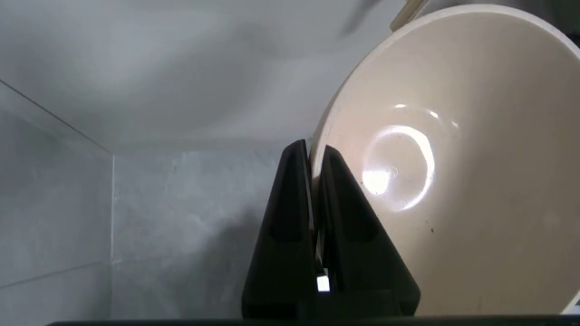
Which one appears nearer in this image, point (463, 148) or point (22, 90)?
point (463, 148)

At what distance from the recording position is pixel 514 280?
0.512 feet

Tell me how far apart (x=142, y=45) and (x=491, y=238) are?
13.16 inches

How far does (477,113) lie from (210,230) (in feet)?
2.074

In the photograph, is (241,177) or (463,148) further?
(241,177)

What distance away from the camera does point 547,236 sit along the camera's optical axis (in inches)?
6.12

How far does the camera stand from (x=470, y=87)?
6.52 inches

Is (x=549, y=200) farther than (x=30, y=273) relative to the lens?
No

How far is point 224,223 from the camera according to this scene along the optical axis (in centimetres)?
70.9

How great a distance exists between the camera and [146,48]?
29.8 centimetres

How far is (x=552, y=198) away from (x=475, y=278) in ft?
0.196

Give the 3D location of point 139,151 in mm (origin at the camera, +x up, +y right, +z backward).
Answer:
(29, -329, -639)

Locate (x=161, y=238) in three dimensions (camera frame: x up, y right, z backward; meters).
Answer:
(-0.168, -0.294, -0.670)

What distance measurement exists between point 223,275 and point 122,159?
35.1 cm

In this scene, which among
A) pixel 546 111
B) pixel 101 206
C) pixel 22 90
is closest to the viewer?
pixel 546 111

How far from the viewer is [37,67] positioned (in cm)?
30.5

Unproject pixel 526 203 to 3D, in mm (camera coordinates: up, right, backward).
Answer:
(-22, 135, -168)

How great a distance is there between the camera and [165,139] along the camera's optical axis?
0.585m

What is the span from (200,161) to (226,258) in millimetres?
239

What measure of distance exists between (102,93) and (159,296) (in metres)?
0.486

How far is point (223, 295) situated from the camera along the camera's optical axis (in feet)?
2.286

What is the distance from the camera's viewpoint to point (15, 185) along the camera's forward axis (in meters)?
0.338

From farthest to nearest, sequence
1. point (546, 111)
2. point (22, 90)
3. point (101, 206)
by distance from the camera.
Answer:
point (101, 206)
point (22, 90)
point (546, 111)
